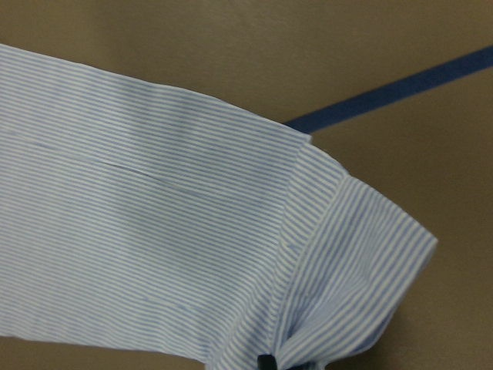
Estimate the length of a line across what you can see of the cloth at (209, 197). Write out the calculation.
Real span ≈ 14.3 cm
Opposite edges: (183, 356), (225, 102)
Span in the image = √((225 − 183)² + (356 − 102)²) = 257 px
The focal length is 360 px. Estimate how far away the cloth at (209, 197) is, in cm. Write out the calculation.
Distance from the camera = focal length × real span / span in the image = 360 × 14.3 / 257 = 20.0 cm
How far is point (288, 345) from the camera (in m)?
0.158
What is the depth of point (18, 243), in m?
0.214
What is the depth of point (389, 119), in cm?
18.5
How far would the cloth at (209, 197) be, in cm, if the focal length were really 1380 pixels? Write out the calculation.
Distance from the camera = focal length × real span / span in the image = 1380 × 14.3 / 257 = 76.8 cm
